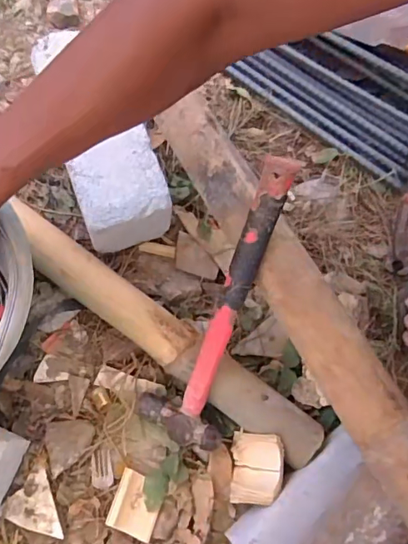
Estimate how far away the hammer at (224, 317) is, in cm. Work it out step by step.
Opposite edges: (270, 156), (182, 447)
Actual size across the line of sight ≈ 30.4 cm
Size in pixels = √((270 − 182)² + (447 − 156)²) = 304 px
Focal length ≈ 490 px
Depth = focal length × actual size ÷ size in pixels = 490 × 30.4 ÷ 304 = 49.0 cm
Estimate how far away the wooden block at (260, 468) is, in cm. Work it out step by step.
Opposite edges: (256, 433), (256, 506)
Actual size across the line of sight ≈ 7.5 cm
Size in pixels = 506 − 433 = 73 px
Depth = focal length × actual size ÷ size in pixels = 490 × 7.5 ÷ 73 = 50.3 cm
